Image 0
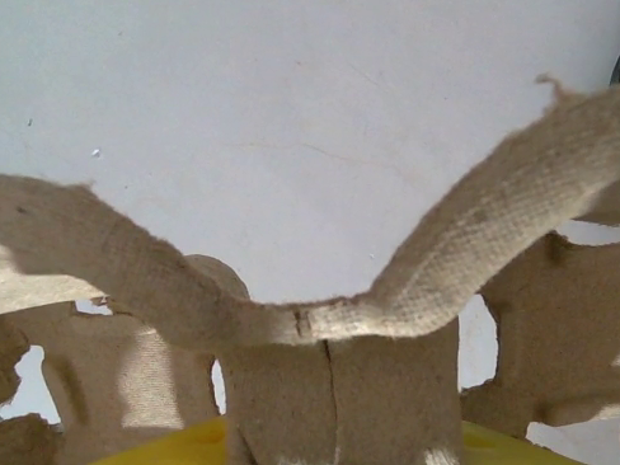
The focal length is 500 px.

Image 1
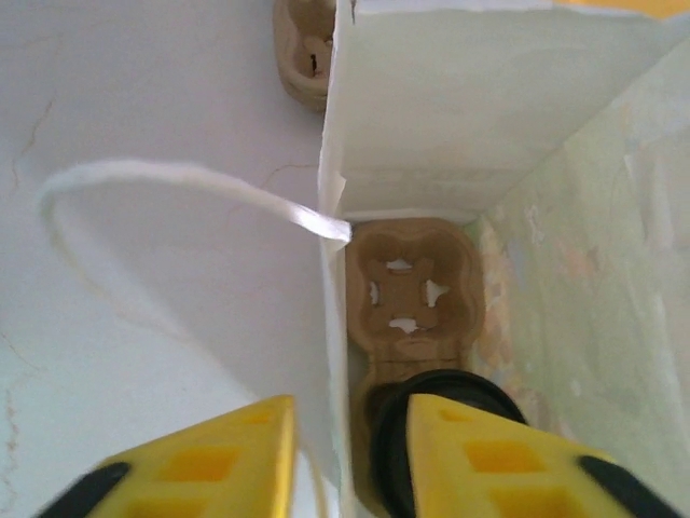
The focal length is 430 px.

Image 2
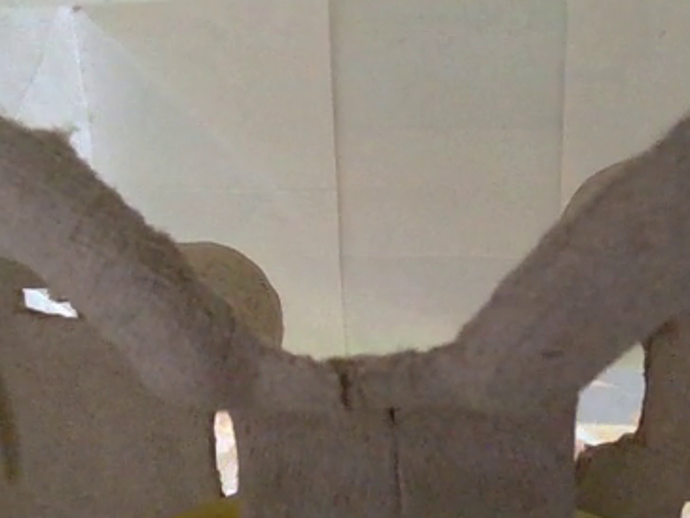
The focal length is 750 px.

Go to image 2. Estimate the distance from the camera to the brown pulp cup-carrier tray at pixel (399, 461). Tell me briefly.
Around 0.069 metres.
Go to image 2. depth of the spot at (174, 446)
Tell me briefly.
About 0.109 metres from the camera.
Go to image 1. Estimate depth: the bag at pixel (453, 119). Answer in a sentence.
I'd estimate 0.182 metres.
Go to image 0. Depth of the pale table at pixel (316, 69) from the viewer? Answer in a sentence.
It's 0.282 metres away.
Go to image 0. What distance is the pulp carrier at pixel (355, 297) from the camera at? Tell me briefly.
About 0.063 metres.
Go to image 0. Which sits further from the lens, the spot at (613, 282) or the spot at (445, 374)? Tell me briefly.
The spot at (613, 282), by depth.
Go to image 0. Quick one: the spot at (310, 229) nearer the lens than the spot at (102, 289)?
No
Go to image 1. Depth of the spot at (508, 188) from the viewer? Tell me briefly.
Roughly 0.265 metres.
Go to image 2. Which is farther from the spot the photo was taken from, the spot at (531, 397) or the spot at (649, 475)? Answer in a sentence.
The spot at (649, 475) is the farther one.
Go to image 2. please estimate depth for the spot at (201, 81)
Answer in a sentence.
It's 0.241 metres away.
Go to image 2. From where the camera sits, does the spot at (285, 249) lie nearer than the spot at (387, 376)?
No
